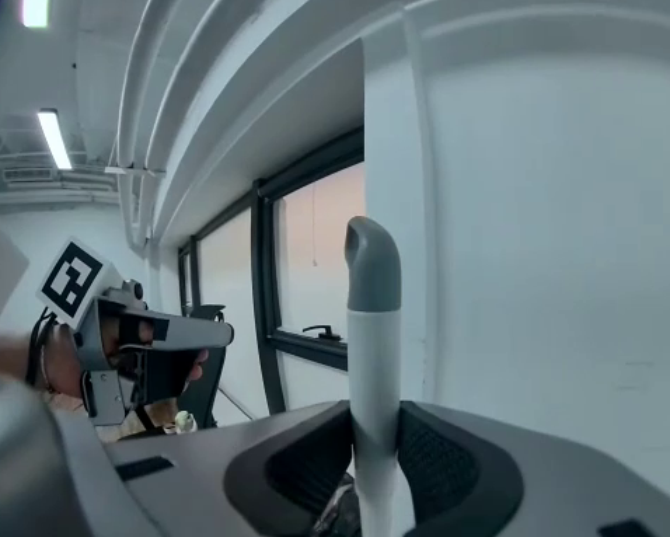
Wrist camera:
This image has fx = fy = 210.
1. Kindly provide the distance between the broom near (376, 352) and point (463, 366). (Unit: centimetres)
Looks like 29.5 centimetres.
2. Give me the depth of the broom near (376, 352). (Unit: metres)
Its depth is about 0.082 metres.
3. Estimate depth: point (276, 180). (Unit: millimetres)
Roughly 1066 millimetres from the viewpoint.
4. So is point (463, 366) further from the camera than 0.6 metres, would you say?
nope
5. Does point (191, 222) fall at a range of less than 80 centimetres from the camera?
nope
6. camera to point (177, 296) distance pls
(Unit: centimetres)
About 294.6 centimetres.
